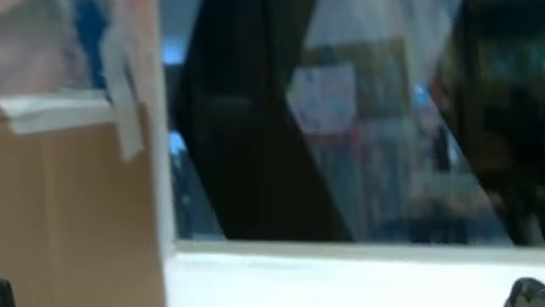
Prompt: Which is farther from the spot the photo was taken from, point (451,93) or point (170,259)?
[A] point (170,259)
[B] point (451,93)
Response: A

Prompt: Which is farther from the spot the photo was taken from, point (81,95) or point (212,145)?
[A] point (81,95)
[B] point (212,145)
Response: B

Prompt: What depth would a depth sensor at the camera report for point (72,206)?
[A] 2.48 meters
[B] 0.74 meters
[C] 1.10 meters
[D] 1.65 meters
Response: B

Prompt: Tell me how far into the scene point (105,54) sits, measured from the camera.
[A] 1.60 meters
[B] 0.81 meters
Response: B

